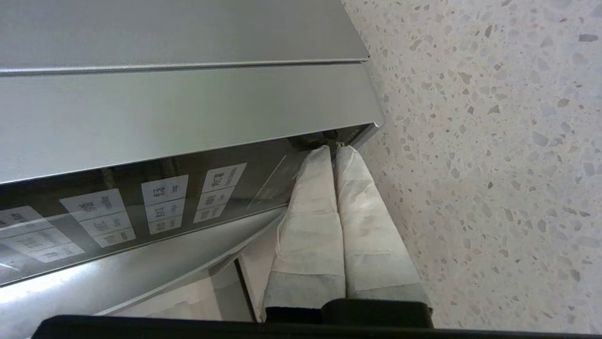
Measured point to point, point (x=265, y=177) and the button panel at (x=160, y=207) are 45 mm apart.
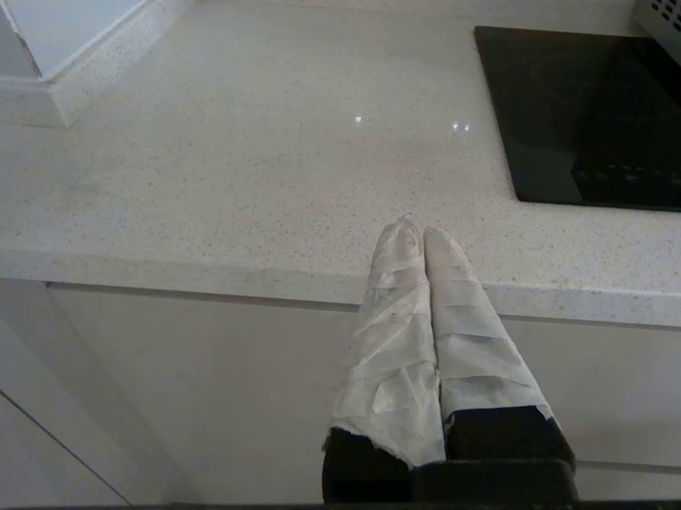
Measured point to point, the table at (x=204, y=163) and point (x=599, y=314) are 386 mm apart.
